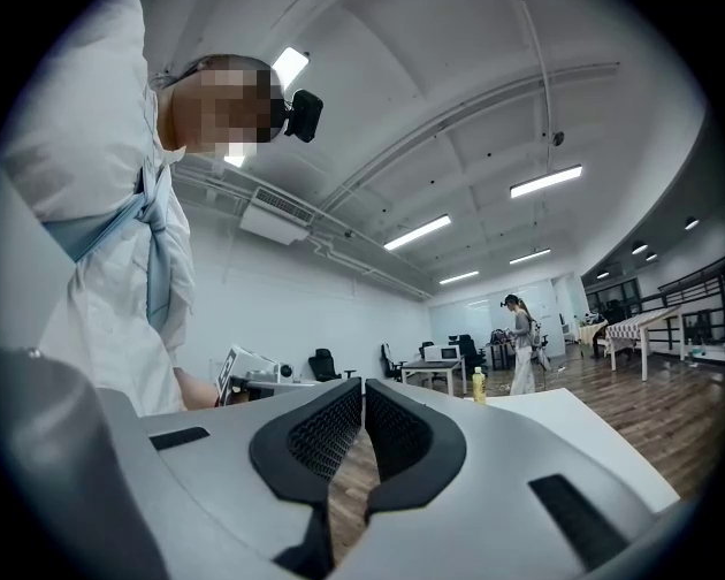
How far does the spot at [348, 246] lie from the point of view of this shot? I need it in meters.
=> About 3.62m from the camera.
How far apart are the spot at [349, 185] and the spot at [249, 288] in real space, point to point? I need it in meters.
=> That's roughly 1.92m.
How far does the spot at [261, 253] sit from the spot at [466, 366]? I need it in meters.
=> ~5.10m
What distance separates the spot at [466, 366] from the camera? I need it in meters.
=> I'd say 3.84m.
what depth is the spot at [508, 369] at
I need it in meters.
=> Maybe 3.40m.
